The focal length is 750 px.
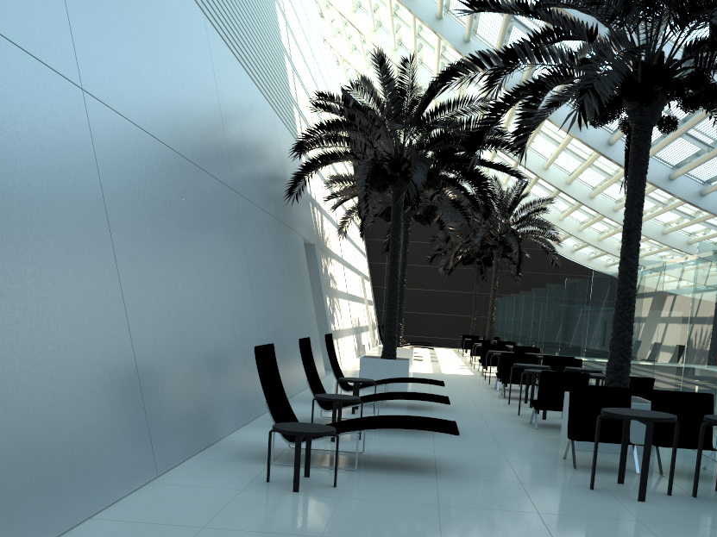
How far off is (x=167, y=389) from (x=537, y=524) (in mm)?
3646

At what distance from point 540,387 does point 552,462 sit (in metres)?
2.77

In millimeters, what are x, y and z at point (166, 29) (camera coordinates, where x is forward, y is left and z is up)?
(9641, 2248, 2745)

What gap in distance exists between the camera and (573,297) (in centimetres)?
1757

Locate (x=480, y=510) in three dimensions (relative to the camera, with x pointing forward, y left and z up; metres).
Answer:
(5.84, -0.99, -1.95)

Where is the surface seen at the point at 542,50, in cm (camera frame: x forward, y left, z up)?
(998, -229, 265)

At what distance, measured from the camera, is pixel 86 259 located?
5969 millimetres

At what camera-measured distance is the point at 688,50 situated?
34.1 ft

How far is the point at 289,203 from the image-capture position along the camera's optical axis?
16741 millimetres

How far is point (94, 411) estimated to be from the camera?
18.0 ft

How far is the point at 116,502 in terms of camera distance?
551 cm

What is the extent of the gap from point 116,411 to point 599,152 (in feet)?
59.9

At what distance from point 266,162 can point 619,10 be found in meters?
7.41

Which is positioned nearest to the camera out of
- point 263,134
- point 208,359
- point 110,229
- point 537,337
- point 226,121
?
point 110,229

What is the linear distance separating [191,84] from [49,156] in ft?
15.7

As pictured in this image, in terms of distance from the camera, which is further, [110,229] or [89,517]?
[110,229]

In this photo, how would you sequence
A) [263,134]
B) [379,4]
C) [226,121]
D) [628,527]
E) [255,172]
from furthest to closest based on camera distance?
[379,4] > [263,134] > [255,172] > [226,121] > [628,527]

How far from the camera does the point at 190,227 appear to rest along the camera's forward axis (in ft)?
29.3

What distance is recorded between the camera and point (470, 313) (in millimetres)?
39932

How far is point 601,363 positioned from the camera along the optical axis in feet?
48.1

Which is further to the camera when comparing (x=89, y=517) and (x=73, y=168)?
(x=73, y=168)

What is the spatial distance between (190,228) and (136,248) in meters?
1.86

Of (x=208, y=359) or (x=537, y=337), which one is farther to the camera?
(x=537, y=337)
